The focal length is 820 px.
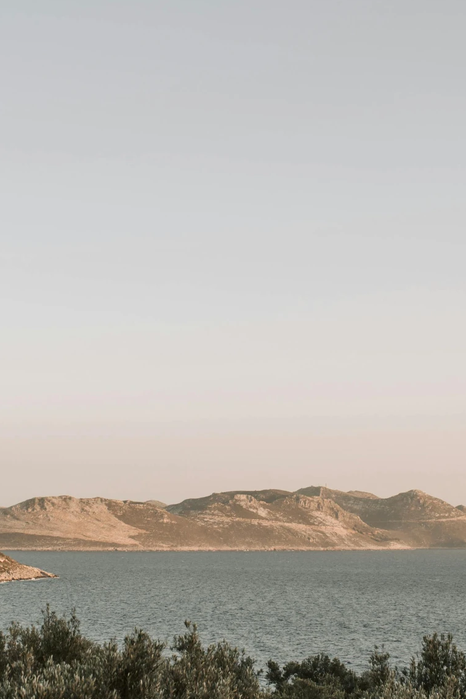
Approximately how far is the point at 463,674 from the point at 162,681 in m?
9.05

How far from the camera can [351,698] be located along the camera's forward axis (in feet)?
114

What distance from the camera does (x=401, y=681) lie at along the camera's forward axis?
872 inches

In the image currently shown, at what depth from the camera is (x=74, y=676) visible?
1284 centimetres

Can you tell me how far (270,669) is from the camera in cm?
4654

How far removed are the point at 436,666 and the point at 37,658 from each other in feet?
42.4

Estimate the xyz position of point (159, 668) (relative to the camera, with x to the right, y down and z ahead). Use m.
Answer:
(-1.43, 6.28, 15.72)

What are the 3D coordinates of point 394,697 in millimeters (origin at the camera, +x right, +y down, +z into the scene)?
(3352, 7316, 16821)

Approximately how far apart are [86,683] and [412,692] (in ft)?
25.9

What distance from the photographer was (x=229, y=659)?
817 inches

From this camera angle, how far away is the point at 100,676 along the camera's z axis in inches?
544

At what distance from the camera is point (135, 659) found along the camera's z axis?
49.9 feet

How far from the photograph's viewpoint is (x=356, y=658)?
72.4 m

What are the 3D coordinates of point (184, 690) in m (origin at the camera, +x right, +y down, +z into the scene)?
(-0.99, 7.15, 16.74)

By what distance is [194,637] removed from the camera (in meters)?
20.9
